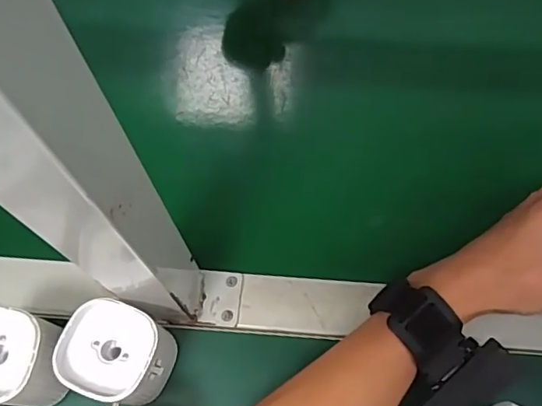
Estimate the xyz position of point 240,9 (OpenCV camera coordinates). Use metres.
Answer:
(-0.027, -0.176, 0.498)

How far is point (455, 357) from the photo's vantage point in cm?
30.7

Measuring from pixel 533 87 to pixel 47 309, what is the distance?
1.457ft

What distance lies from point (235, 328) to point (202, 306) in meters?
0.028

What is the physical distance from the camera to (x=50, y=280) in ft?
1.251

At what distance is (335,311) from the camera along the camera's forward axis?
0.364 m

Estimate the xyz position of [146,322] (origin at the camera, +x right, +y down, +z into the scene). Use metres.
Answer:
(-0.072, 0.071, 0.305)

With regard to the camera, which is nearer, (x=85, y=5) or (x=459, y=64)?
(x=85, y=5)

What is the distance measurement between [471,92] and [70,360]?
0.412 meters

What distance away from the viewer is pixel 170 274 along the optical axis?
0.372m

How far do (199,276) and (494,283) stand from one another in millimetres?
197

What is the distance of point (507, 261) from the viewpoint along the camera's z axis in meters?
0.301

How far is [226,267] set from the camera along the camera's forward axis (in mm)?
381

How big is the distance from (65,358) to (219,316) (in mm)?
104

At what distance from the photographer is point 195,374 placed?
0.353m

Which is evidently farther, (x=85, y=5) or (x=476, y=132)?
(x=476, y=132)

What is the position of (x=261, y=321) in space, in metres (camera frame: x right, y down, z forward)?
(-0.006, 0.085, 0.366)

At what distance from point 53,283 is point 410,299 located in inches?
9.91

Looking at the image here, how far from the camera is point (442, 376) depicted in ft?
0.998

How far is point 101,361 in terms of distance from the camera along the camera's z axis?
0.306m
